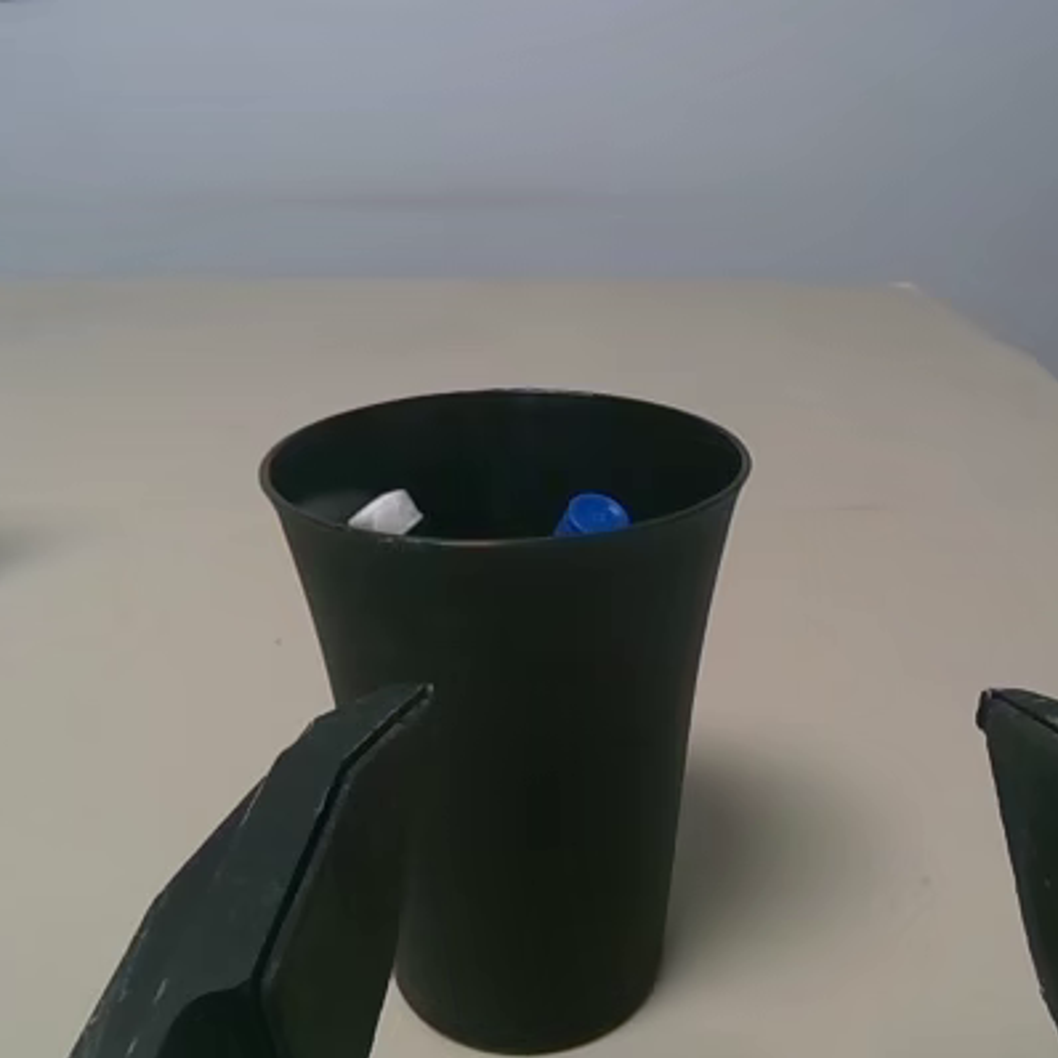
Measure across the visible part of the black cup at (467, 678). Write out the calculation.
True span: about 12.8 cm
Edge pixels: (409, 1002), (519, 393)
Span in the image = sqrt((519 - 409)^2 + (1002 - 393)^2) = 619 px
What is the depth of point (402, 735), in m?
0.113
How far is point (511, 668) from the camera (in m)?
0.161
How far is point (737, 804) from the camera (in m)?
0.284
